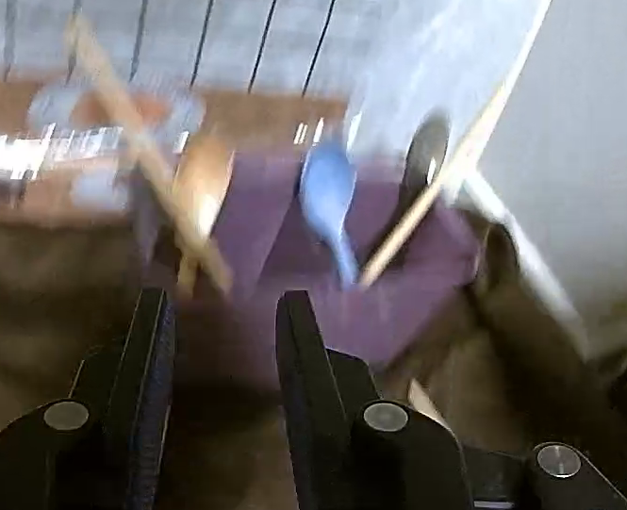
The camera sees the point at column 423, row 49 at a depth of 41 cm.
Weighing the point at column 362, row 500 against the point at column 595, row 174 for camera distance, the nearer is the point at column 362, row 500.
Measured point to point, the point at column 590, row 383 and the point at column 16, row 409 are 37 cm apart.
